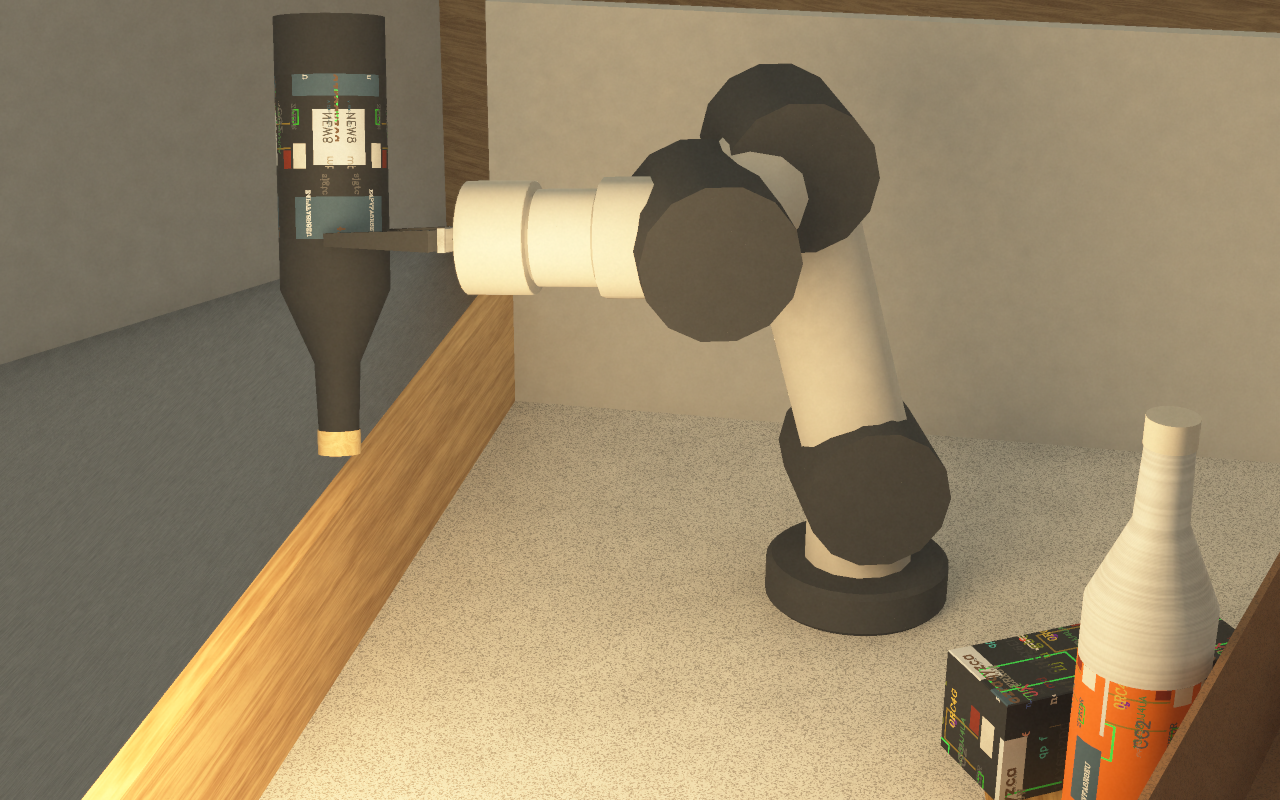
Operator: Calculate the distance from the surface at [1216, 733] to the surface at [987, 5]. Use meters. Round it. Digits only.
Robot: 3.0
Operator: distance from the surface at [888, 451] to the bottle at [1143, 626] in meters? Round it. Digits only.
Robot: 0.3
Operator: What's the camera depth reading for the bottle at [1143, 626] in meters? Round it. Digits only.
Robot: 1.1
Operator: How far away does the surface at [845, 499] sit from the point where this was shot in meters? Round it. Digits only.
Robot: 1.4
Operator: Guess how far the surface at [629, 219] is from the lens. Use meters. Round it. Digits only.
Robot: 1.3
